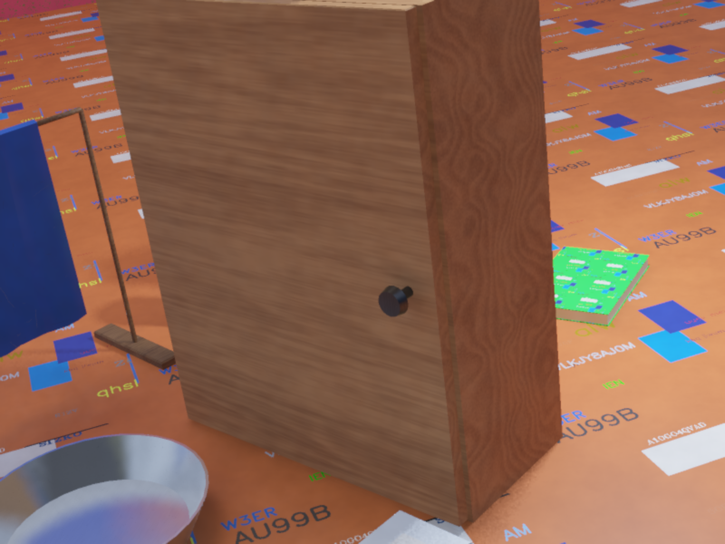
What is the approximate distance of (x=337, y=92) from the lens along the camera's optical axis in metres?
0.931

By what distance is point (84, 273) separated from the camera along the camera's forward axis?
1.734 meters

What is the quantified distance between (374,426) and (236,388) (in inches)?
7.76

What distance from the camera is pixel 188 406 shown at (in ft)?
4.220

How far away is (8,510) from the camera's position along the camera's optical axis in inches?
44.90

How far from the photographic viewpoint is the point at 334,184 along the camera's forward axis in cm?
97.8

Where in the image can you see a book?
(594,283)

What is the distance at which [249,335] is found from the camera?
3.777ft

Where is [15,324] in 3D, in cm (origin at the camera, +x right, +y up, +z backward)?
(-41.6, -6.2, -133.0)

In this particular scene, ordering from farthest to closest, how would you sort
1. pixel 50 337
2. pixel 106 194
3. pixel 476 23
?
pixel 106 194 > pixel 50 337 > pixel 476 23

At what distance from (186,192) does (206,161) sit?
0.182 ft

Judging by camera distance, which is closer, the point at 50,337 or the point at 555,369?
the point at 555,369

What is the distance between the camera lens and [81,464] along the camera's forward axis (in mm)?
1195

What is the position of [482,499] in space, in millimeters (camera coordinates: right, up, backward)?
(116, -219, -1069)

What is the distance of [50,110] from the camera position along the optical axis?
266.8cm

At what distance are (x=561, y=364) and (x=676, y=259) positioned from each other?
0.318 meters

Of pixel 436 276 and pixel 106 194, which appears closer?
pixel 436 276

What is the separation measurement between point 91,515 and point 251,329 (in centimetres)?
25.3
